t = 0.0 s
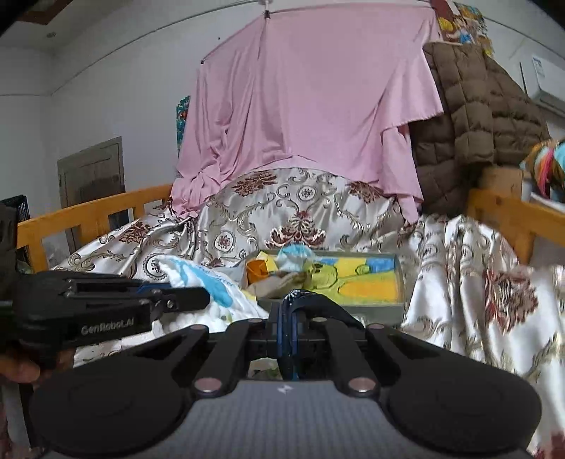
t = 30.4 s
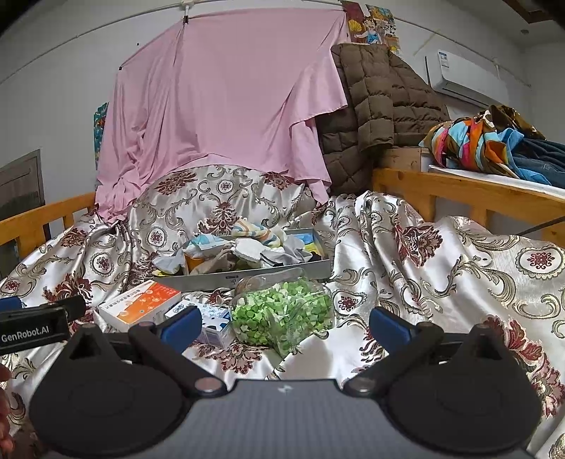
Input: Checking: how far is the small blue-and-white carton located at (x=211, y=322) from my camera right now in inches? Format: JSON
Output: {"estimate_in": 13.5}
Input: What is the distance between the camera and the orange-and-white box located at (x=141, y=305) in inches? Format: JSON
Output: {"estimate_in": 13.4}
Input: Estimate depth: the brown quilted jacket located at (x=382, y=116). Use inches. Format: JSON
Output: {"estimate_in": 28.3}
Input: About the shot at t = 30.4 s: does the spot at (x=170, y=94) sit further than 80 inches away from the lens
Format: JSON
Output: {"estimate": false}
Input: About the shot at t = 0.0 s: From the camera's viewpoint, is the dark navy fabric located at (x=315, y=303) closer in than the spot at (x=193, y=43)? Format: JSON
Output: {"estimate": true}
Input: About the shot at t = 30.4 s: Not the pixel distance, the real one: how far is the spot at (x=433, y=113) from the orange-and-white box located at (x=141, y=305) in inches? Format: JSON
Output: {"estimate_in": 42.8}
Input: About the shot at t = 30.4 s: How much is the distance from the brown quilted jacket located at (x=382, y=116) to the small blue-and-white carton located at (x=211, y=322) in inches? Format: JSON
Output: {"estimate_in": 29.8}
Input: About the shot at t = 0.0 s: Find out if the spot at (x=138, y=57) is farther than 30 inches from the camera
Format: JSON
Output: {"estimate": true}
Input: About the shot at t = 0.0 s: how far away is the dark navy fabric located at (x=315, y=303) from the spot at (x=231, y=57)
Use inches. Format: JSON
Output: {"estimate_in": 55.9}
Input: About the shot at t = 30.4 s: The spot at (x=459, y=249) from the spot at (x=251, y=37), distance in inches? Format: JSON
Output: {"estimate_in": 53.7}
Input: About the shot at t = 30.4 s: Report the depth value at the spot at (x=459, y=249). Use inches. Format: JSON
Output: {"estimate_in": 12.9}
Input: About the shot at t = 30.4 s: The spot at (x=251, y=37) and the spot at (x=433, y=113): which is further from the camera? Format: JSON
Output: {"estimate": "spot at (x=251, y=37)"}
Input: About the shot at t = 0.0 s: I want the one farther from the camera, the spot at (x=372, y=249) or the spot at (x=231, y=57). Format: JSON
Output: {"estimate": "spot at (x=231, y=57)"}
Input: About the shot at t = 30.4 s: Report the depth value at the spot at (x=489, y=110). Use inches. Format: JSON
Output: {"estimate_in": 16.8}
